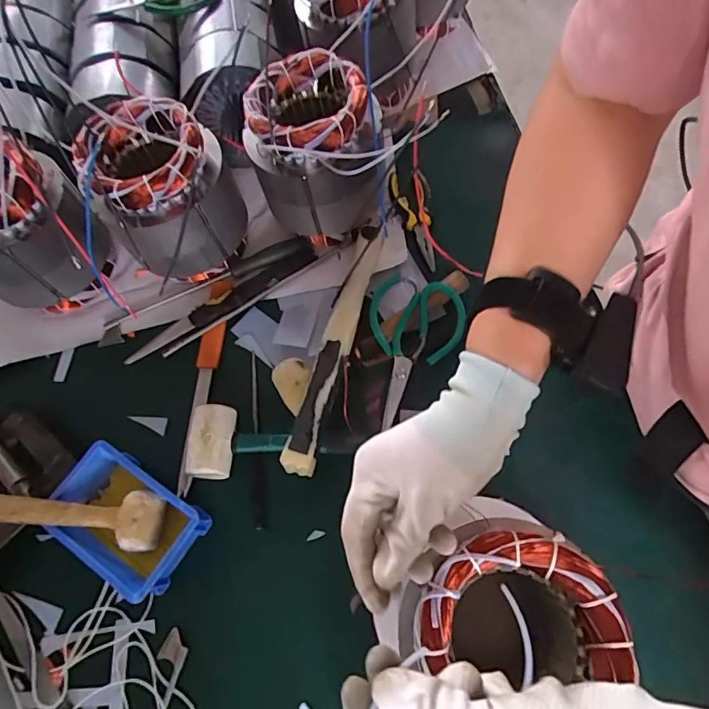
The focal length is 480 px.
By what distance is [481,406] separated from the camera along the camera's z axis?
0.935 ft

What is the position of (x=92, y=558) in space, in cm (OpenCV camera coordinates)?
(-25.7, 20.0, 47.5)

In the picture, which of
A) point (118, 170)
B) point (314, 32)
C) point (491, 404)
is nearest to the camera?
point (491, 404)

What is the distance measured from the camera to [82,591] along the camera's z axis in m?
0.506

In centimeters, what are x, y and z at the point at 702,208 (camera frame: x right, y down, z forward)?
(16.2, -6.8, 22.6)

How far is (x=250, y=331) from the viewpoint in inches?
23.83

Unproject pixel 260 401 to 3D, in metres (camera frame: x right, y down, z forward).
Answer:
(-0.110, 0.055, 0.566)

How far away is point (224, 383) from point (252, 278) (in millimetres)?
139

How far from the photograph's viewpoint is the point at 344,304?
0.562m

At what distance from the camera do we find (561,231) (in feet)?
1.038

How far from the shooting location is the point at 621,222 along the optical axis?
0.313 meters

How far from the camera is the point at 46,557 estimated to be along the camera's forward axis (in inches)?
20.63

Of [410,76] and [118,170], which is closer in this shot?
[118,170]

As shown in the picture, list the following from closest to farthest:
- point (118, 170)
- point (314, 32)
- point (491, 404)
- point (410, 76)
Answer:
point (491, 404), point (118, 170), point (314, 32), point (410, 76)

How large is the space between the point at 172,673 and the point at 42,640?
0.478 feet

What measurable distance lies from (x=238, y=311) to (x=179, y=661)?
1.236 ft

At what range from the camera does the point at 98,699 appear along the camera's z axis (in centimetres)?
46.8

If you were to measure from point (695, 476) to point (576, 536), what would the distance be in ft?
0.578

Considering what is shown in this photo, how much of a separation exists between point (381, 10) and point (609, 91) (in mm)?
433

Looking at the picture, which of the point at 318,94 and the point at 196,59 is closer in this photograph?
the point at 318,94

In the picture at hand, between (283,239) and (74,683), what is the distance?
535mm

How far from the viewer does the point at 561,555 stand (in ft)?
1.059

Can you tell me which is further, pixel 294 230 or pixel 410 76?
pixel 410 76
